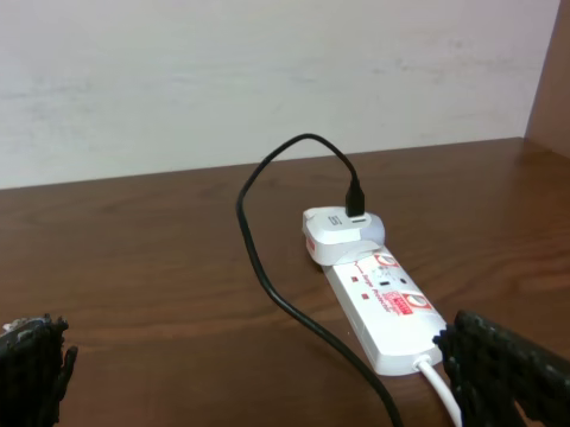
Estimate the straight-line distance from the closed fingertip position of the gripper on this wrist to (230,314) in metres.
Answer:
0.257

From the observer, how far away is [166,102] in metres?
0.558

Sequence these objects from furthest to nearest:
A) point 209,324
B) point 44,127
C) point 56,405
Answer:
point 44,127 → point 209,324 → point 56,405

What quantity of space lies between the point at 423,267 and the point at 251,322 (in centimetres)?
18.8

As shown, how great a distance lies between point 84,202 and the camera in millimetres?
528

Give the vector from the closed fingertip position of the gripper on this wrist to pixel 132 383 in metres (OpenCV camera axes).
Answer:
(-0.105, 0.094, 0.185)

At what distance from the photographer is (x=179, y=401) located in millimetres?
268

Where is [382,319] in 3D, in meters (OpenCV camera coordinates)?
(0.075, 0.082, 0.307)

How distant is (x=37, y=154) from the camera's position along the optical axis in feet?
1.797

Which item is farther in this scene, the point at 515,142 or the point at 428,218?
the point at 515,142

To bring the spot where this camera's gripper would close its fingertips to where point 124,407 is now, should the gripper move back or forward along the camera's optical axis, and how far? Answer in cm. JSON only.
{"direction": "forward", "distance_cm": 16.8}

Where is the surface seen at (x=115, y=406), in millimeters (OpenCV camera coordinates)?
(-121, 138, 263)

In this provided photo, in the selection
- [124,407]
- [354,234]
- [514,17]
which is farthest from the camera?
[514,17]

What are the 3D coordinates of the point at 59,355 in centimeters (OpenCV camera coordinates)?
(-5.5, 3.5, 8.9)

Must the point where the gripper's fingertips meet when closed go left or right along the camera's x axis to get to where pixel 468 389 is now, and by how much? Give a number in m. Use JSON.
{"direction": "right", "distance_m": 0.052}

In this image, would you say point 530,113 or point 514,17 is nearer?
point 514,17

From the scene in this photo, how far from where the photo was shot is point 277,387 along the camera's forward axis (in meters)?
0.281

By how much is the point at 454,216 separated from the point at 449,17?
1.030 feet

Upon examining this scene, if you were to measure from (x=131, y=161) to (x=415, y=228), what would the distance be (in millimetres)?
424

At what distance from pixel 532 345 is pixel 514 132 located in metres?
0.758

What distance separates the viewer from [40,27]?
47.2 centimetres

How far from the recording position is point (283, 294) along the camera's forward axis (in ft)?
1.203

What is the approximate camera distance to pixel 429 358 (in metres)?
0.287

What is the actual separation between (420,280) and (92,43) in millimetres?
504

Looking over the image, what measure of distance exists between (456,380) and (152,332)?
11.06 inches

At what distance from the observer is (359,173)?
60.5 cm

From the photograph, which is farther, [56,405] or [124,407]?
[124,407]
